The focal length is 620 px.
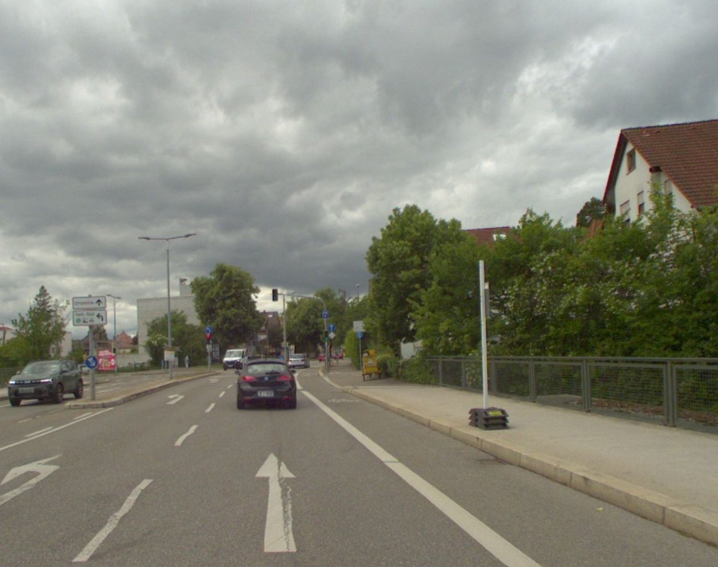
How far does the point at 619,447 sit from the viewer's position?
8.94m

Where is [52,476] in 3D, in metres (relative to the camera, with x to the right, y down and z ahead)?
(-4.01, 2.47, 7.29)

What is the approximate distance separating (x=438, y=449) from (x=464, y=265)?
13735mm

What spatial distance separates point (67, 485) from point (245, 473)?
2258 millimetres

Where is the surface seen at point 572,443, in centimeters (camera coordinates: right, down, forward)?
(298, 231, 941)

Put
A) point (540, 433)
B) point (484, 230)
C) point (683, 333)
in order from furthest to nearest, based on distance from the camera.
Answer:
point (484, 230) → point (683, 333) → point (540, 433)

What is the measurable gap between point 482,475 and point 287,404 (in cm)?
976

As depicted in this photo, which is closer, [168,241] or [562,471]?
[562,471]

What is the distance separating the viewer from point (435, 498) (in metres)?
6.49

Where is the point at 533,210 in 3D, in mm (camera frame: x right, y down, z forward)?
(5713, -2378, 23139)

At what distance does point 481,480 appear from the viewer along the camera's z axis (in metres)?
7.63

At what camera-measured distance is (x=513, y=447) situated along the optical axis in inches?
365

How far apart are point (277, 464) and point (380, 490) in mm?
2104

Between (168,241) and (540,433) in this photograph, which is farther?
(168,241)

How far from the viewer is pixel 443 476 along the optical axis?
789 cm

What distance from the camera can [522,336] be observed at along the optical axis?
21.6 metres

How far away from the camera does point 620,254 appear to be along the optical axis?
22.2m

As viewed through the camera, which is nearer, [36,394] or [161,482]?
[161,482]

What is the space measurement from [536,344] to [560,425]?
1066cm

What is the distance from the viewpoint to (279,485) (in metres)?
7.03

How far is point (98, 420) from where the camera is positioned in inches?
569

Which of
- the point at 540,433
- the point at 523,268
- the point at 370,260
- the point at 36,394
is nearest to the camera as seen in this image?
the point at 540,433

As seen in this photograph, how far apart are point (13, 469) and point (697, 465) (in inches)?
336
